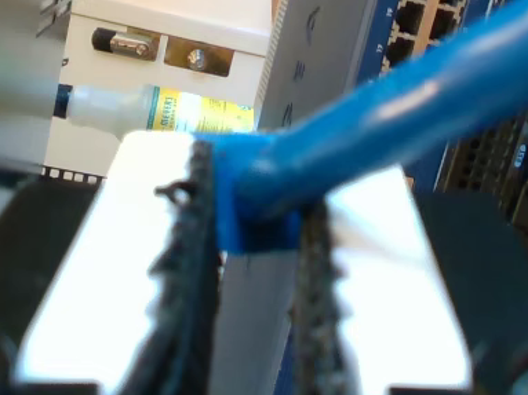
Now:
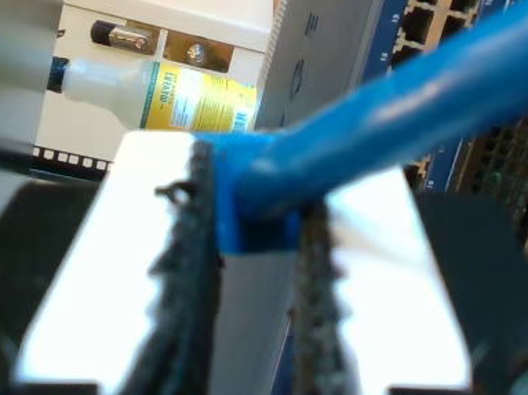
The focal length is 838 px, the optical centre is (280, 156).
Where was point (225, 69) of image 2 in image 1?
[225, 74]
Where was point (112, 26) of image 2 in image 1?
[113, 33]
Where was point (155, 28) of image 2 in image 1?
[155, 34]
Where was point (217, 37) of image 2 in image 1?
[216, 42]
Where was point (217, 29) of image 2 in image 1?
[216, 34]
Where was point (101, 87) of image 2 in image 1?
[103, 112]
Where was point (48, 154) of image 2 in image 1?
[54, 173]
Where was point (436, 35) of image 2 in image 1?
hidden
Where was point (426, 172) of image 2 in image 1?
hidden
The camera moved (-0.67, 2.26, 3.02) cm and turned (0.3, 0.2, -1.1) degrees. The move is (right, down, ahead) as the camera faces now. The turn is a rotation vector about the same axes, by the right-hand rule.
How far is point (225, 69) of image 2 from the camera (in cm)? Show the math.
Same point in image 1: (225, 74)
Lens distortion: small
Without the rotation = (225, 74) rotated by (-0.3, -0.2, 1.1) degrees = (224, 77)
Parallax in y = 77 - 69 = 8 px, too small to triangulate
Estimated depth ≈ 314.2 cm
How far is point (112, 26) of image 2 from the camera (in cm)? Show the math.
Same point in image 1: (113, 33)
Lens distortion: small
Without the rotation = (113, 33) rotated by (-0.3, -0.2, 1.1) degrees = (112, 34)
Parallax in y = 34 - 26 = 8 px, too small to triangulate
Estimated depth ≈ 307.2 cm
